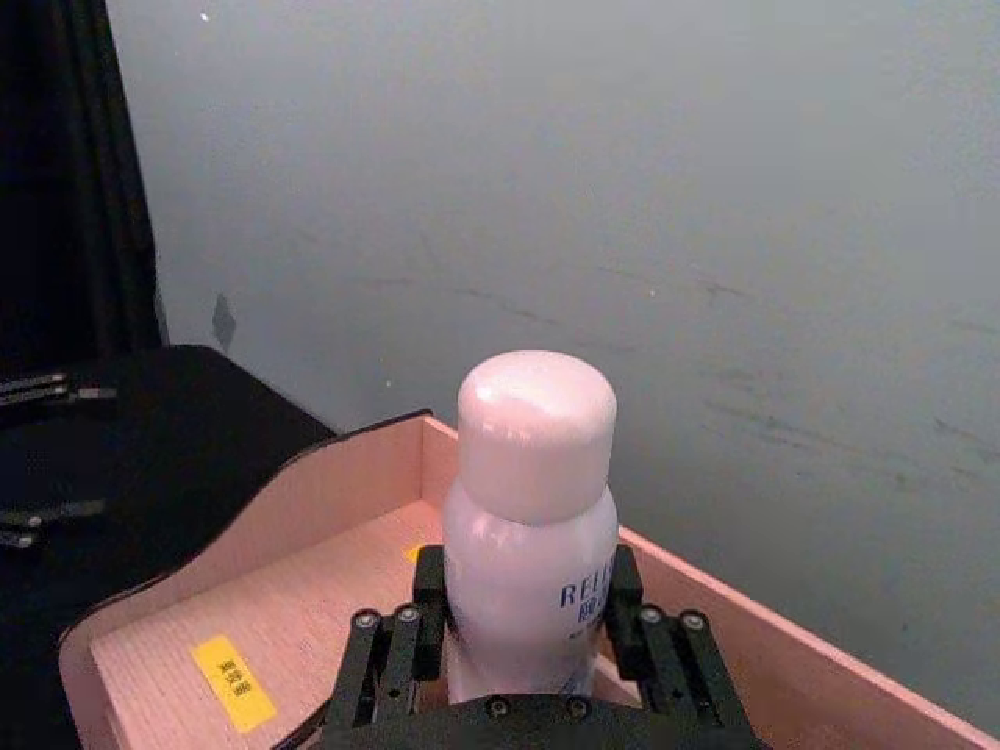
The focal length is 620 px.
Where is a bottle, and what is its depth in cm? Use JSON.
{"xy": [528, 519], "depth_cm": 12.4}
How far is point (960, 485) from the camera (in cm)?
25.0
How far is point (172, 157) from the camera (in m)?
0.74
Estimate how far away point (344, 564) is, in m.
0.30
